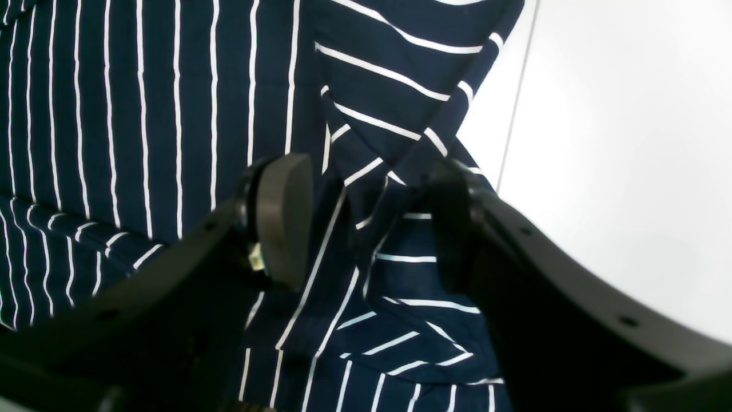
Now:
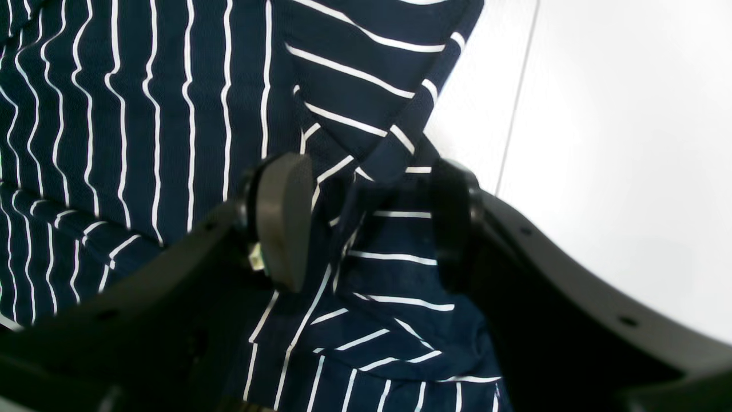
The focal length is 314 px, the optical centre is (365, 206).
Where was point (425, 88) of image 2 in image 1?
[461, 91]
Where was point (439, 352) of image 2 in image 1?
[471, 354]
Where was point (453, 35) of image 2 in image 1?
[491, 36]
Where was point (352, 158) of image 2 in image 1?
[381, 160]
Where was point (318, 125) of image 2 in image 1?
[348, 126]
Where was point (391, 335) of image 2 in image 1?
[421, 338]
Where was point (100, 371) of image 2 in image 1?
on the gripper
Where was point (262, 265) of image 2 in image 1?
on the gripper
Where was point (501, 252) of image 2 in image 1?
on the gripper
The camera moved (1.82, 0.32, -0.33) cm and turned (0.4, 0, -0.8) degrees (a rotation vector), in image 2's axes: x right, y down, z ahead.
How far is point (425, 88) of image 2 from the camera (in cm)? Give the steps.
Match in image 1: (461, 91)
Lens distortion: small
Corrected for the turn = (461, 91) rotated by (-0.4, 0, 0.8) degrees = (462, 95)
Parallax in x = 462 − 425 = 37 px
Pixels from centre = 462 − 365 = 97 px
Depth = (focal length × move right − pixels from centre × move ahead) ÷ parallax = (314 × 1.82 − 97 × (-0.33)) ÷ 37 = (571.48 − (-32.01)) ÷ 37 = 603.49 ÷ 37 = 16.3 cm
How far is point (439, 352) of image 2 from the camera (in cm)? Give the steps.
Match in image 1: (471, 354)
Lens distortion: small
Corrected for the turn = (471, 354) rotated by (-0.4, 0, 0.8) degrees = (469, 358)
Parallax in x = 469 − 439 = 30 px
Pixels from centre = 469 − 365 = 104 px
Depth = (focal length × move right − pixels from centre × move ahead) ÷ parallax = (314 × 1.82 − 104 × (-0.33)) ÷ 30 = (571.48 − (-34.32)) ÷ 30 = 605.8 ÷ 30 = 20.2 cm
